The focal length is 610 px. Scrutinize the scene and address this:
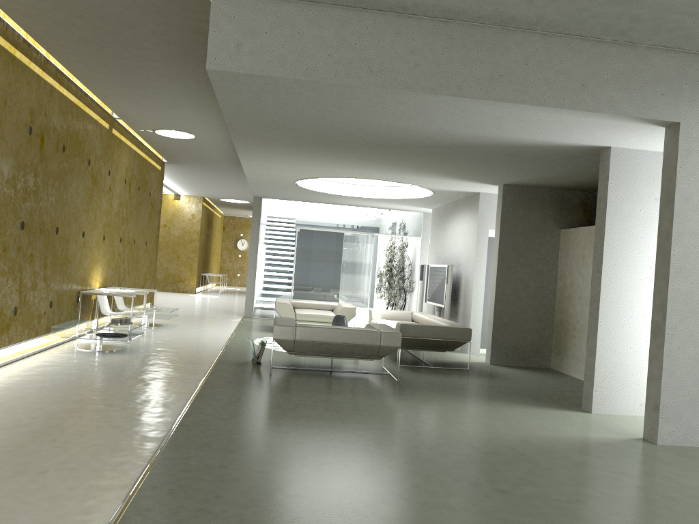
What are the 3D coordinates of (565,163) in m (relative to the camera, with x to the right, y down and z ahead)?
(2.55, -1.16, 7.15)

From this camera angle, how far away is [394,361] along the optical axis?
8.54 meters

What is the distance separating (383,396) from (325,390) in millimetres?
588

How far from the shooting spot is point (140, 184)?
11.4 m

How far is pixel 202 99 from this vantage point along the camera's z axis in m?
7.82

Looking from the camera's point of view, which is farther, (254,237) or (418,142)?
(254,237)

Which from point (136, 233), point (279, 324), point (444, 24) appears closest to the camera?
point (444, 24)

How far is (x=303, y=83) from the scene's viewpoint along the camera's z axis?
480 cm

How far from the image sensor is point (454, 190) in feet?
33.0

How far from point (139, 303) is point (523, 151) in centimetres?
847

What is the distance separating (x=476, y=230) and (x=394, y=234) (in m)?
4.01

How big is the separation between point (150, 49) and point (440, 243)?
7.54 m

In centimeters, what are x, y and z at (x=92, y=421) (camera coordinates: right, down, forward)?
(-189, 117, 445)

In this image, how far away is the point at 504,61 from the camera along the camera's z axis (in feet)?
16.0

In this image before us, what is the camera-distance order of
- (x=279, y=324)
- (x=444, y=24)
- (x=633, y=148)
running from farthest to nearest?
(x=279, y=324), (x=633, y=148), (x=444, y=24)

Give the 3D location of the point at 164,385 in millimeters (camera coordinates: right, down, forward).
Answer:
(-1797, 1195, 5870)

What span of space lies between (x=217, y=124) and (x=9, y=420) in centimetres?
589

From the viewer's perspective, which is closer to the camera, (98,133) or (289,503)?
(289,503)

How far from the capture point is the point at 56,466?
349 centimetres

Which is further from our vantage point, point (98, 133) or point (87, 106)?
point (98, 133)

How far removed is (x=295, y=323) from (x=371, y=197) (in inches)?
210

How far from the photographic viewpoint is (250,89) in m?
5.08

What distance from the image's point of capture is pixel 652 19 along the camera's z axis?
4527 mm
